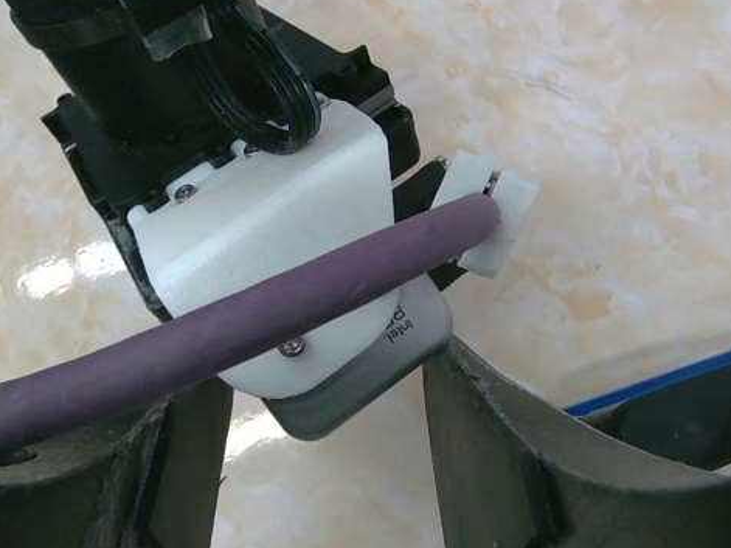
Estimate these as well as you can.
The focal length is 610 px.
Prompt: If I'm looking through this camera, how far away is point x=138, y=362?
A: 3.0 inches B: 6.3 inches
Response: A: 3.0 inches

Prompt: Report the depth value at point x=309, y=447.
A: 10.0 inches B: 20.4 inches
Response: A: 10.0 inches

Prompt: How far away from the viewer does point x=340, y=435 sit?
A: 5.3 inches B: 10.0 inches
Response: B: 10.0 inches

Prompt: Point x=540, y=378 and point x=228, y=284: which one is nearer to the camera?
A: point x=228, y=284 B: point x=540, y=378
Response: A: point x=228, y=284

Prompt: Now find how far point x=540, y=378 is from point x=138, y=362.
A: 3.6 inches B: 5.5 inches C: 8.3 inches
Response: C: 8.3 inches

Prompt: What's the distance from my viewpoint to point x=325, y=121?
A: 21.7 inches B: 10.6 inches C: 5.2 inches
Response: C: 5.2 inches

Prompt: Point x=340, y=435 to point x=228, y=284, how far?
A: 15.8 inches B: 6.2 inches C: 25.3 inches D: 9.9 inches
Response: B: 6.2 inches

